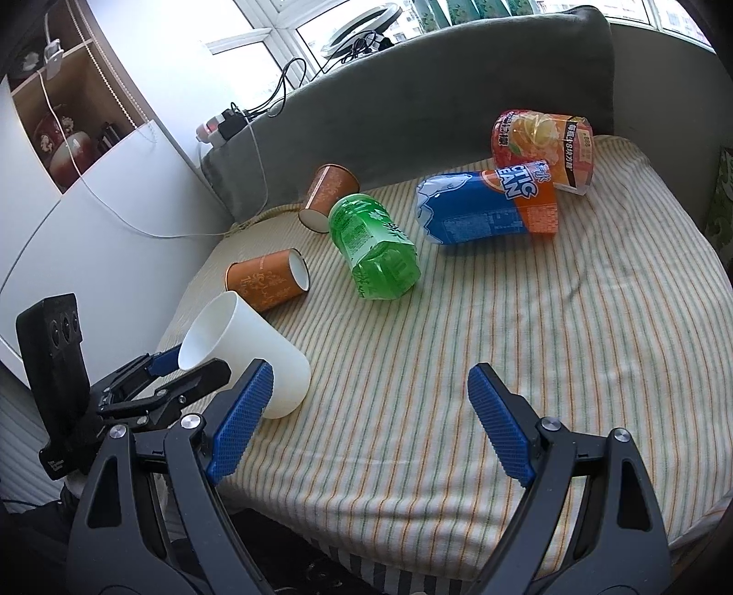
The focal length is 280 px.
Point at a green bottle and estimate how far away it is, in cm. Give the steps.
Position in the image: (380, 255)
Endpoints: (346, 259), (402, 232)
Span in pixels = sqrt((402 - 346)**2 + (259 - 232)**2) = 62 px
Real span ~ 5.2 cm
Depth = focal length * real span / span in pixels = 280 * 5.2 / 62 = 23.5 cm
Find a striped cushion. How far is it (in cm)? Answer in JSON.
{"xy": [607, 321], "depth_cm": 14.2}
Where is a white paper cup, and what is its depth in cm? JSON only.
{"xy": [227, 331], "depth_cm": 16.5}
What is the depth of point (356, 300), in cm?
28.1
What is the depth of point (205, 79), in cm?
56.4
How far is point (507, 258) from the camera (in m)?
0.224
